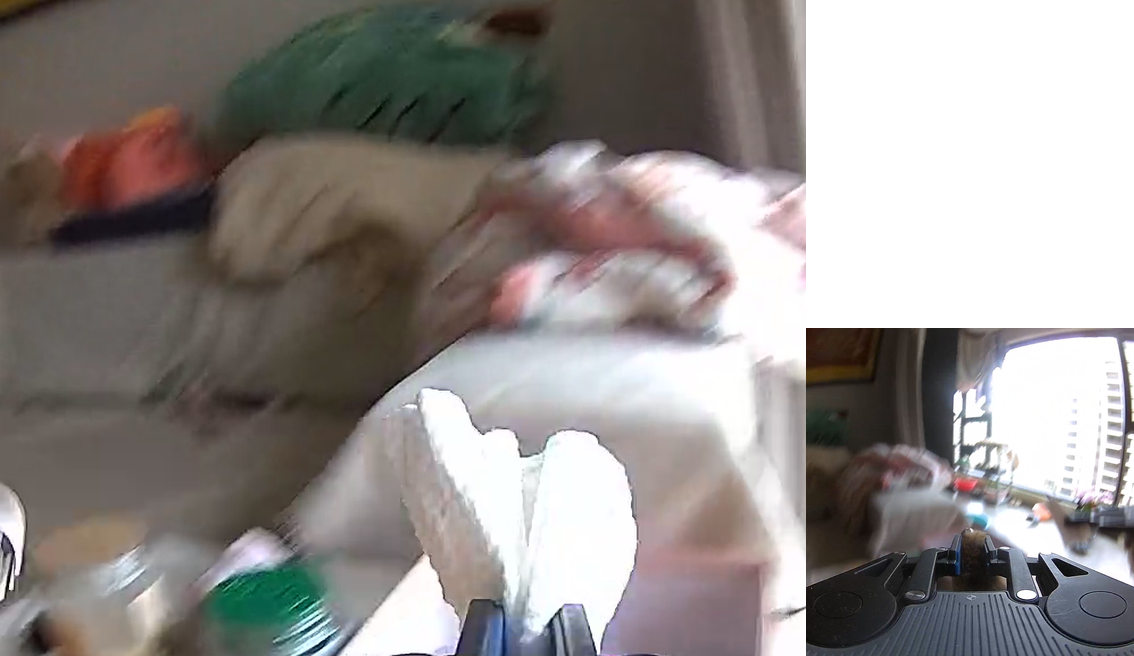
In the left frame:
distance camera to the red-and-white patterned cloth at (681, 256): 26 in
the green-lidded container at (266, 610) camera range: 16 in
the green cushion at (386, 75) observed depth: 45 in
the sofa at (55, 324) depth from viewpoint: 57 in
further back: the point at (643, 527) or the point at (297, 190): the point at (297, 190)
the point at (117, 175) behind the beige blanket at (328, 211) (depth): 12 in
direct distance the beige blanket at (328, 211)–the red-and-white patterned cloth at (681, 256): 24 in
